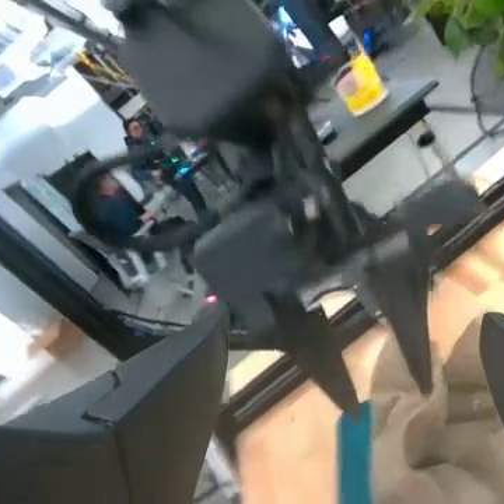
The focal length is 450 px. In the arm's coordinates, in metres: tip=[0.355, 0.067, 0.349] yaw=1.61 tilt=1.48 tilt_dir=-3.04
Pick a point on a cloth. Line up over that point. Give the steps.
Cloth: pixel (445, 459)
Going straight down, the gripper lands: below the picture
Gap right in the picture ~ -0.065 m
Gap up in the picture ~ 0.153 m
Picture right, in the arm's axes = (cos(yaw), sin(yaw)) = (cos(1.61), sin(1.61)) = (-0.039, 0.999)
Picture up, in the arm's axes = (-sin(yaw), cos(yaw)) = (-0.999, -0.039)
Move = gap right * picture right + gap up * picture up = -0.065 * (-0.039, 0.999) + 0.153 * (-0.999, -0.039) = (-0.150, -0.071) m
Target = tip + move = (0.355, 0.067) + (-0.150, -0.071) = (0.205, -0.004) m
Length of the move = sqrt((-0.150)**2 + (-0.071)**2) = 0.166 m
Lined up before the move (within 0.02 m)? 0.166 >= 0.02, so no
